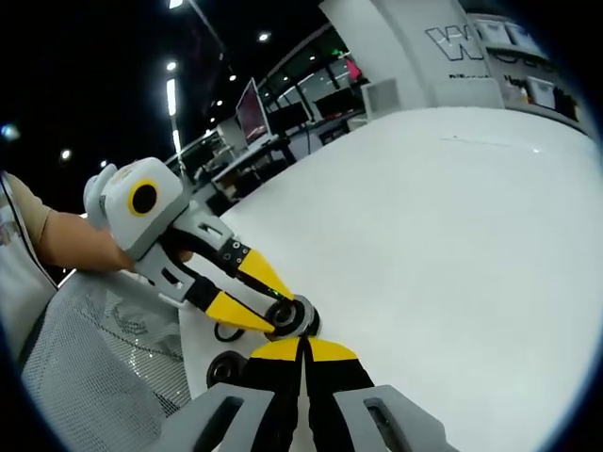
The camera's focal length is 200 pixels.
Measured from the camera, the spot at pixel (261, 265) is 14.6 centimetres away.
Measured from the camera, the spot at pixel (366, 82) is 165.0 centimetres away.
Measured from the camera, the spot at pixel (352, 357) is 7.8 centimetres away.
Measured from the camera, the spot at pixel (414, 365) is 8.5 centimetres away.
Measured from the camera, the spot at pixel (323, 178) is 39.0 centimetres away.
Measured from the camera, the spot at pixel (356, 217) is 23.1 centimetres away.
